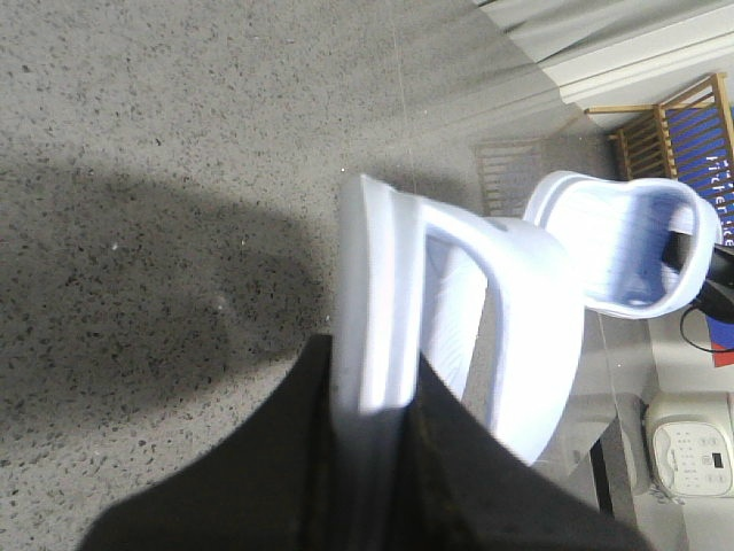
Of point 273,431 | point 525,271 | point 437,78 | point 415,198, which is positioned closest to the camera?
point 273,431

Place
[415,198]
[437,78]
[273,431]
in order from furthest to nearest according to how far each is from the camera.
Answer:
[437,78]
[415,198]
[273,431]

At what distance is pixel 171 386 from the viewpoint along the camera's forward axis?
0.861ft

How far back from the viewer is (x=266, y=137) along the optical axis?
13.97 inches

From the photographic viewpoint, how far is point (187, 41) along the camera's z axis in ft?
1.026

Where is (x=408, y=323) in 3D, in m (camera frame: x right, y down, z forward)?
(0.007, 0.013, 0.097)

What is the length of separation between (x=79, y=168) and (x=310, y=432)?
215 mm

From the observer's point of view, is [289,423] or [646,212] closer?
[289,423]

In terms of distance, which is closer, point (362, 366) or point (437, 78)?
point (362, 366)

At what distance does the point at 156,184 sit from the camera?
0.277 m

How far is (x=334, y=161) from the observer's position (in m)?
0.416

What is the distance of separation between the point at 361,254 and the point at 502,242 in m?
0.055

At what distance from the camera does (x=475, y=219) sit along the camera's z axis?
138 mm

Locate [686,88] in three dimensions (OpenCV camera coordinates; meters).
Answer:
(0.773, -0.390, 1.377)

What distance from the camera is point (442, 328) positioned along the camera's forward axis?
0.172 metres

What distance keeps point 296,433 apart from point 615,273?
1.464ft

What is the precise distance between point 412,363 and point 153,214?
0.694ft

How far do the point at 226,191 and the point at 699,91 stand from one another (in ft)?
4.744

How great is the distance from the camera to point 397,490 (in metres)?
0.088

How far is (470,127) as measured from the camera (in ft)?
2.235

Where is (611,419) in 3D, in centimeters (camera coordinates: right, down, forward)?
(44.0, 30.6, 102.4)
